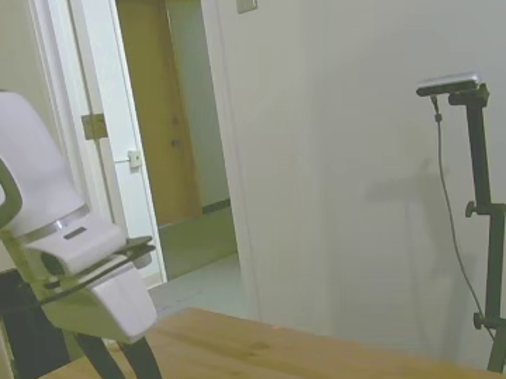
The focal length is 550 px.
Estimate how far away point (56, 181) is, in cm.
52.6
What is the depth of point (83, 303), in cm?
54.5
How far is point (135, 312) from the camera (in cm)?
51.0
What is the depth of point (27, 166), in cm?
50.2
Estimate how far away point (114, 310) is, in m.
0.50
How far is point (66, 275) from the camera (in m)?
0.51
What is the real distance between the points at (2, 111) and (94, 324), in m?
0.22
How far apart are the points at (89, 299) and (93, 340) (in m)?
0.11
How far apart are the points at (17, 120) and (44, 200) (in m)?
0.07
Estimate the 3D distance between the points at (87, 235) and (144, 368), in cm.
15.1
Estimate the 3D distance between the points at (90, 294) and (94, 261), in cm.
4.4
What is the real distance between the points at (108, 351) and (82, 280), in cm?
17.2
